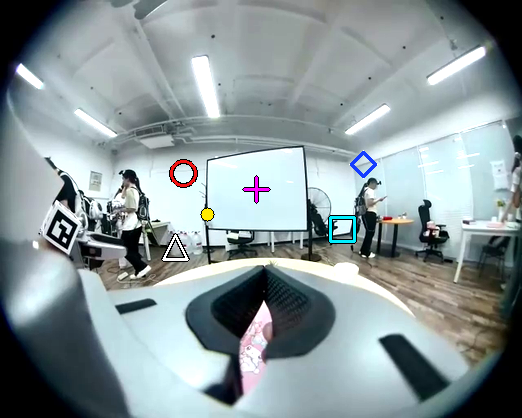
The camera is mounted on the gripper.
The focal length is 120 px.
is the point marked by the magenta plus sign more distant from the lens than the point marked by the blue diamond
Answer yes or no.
no
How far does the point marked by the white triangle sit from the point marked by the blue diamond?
577 centimetres
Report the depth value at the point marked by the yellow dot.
146 centimetres
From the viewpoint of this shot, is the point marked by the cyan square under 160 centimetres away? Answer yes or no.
no
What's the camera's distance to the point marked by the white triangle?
245 centimetres
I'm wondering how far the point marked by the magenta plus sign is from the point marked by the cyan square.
367 centimetres
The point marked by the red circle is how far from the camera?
295 centimetres
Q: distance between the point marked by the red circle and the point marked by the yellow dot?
236 centimetres
